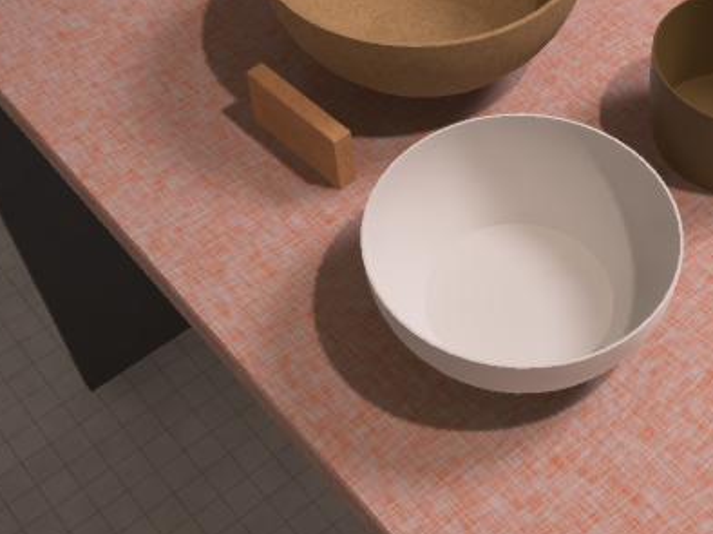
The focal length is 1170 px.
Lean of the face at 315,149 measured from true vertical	0 degrees
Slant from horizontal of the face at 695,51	82 degrees
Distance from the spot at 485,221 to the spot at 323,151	122 millimeters
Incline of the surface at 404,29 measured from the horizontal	0 degrees
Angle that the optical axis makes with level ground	53 degrees
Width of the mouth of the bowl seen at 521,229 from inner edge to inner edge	189 millimeters
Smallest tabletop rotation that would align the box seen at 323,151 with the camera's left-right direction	49 degrees
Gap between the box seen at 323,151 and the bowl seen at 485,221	58 millimeters
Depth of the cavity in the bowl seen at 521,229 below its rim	71 millimeters
